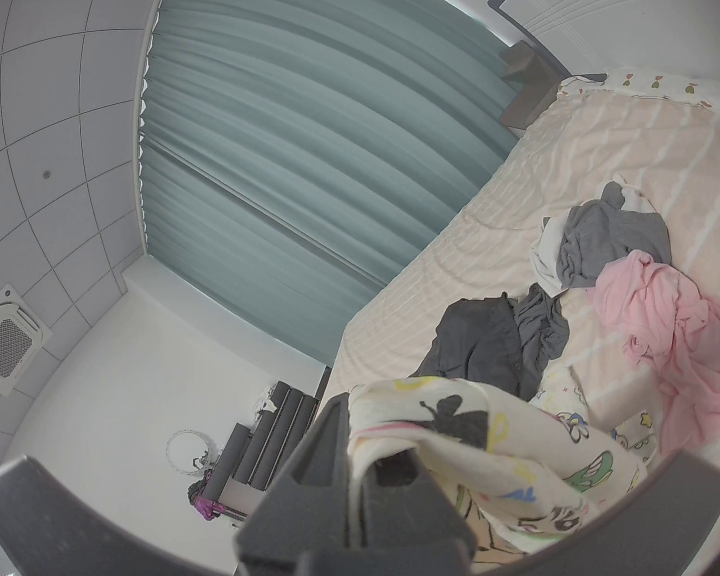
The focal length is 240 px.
- What distance separates the spot at [512, 134] from the camera?
- Approx. 1.03 metres
- Can you tell if the spot at [175, 251] is closer to the camera than the spot at [473, 135]?
- Nope
- Which is farther out, the spot at [282, 353] or the spot at [449, 261]?
- The spot at [282, 353]
- Where along the depth axis is the spot at [245, 290], counting from the camera?
- Approx. 2.34 metres
- i need the depth for the spot at [326, 179]
- Approx. 1.39 metres
